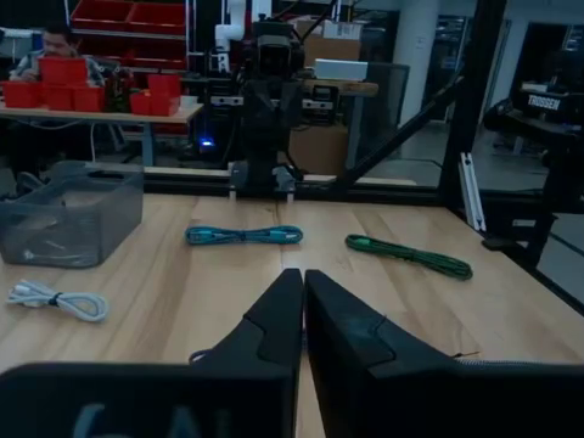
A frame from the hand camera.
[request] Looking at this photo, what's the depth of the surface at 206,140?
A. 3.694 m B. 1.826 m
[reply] A. 3.694 m
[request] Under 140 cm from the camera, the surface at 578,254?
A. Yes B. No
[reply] B. No
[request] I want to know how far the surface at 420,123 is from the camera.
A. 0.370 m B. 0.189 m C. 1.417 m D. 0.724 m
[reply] D. 0.724 m
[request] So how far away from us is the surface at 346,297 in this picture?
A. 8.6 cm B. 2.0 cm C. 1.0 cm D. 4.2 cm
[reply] A. 8.6 cm
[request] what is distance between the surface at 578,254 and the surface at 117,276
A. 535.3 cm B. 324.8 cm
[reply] B. 324.8 cm
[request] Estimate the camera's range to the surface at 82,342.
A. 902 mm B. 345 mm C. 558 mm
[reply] B. 345 mm
